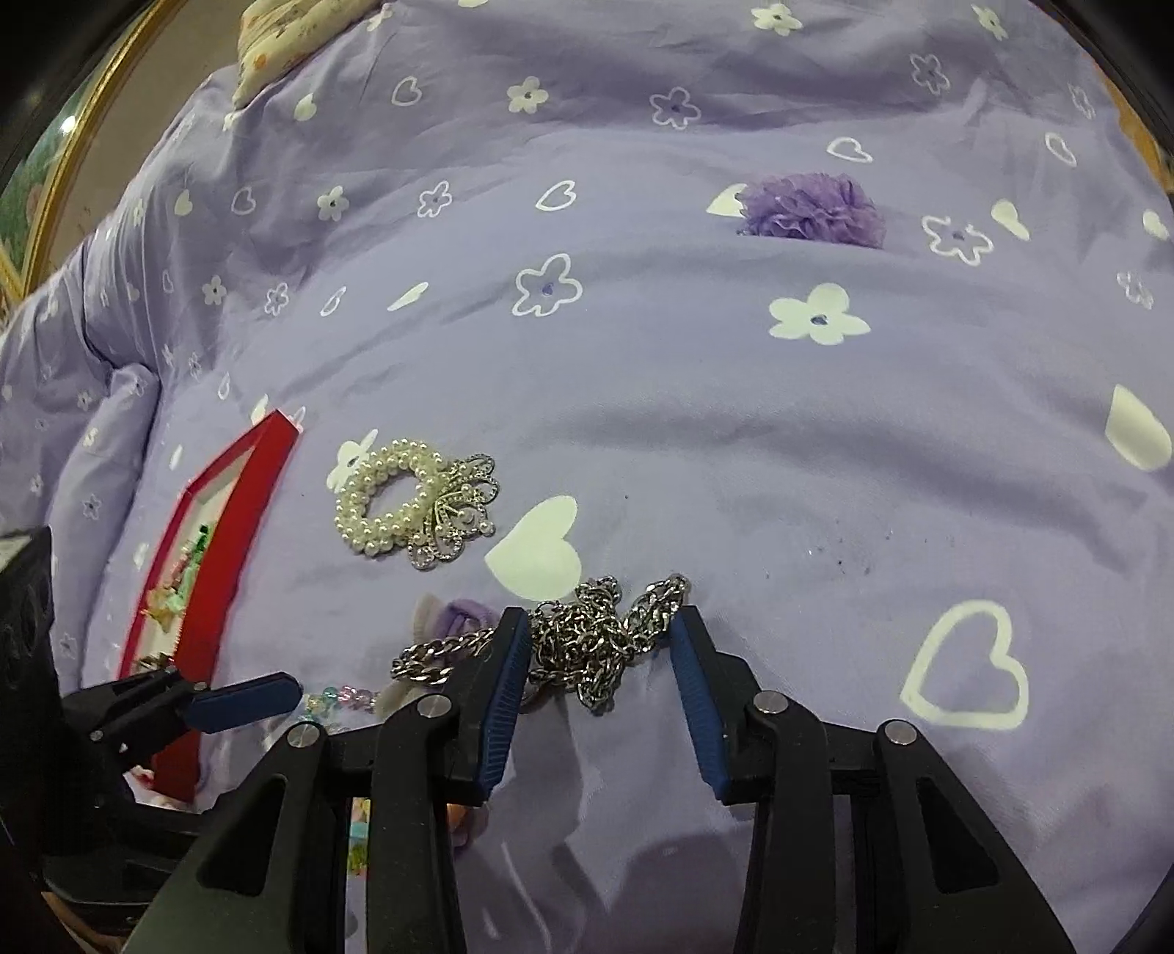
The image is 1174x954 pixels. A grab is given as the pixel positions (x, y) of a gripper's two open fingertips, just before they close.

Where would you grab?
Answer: [[339, 570], [439, 428]]

